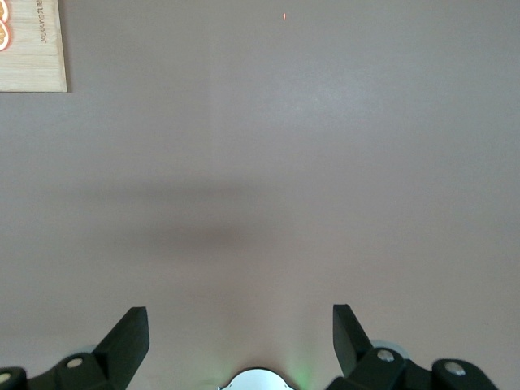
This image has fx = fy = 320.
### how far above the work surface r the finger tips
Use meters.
The fingertips are 0.474 metres off the work surface.

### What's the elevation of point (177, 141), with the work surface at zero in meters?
Measured up from the work surface, point (177, 141) is at 0.000 metres.

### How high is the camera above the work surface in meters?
The camera is 0.623 metres above the work surface.

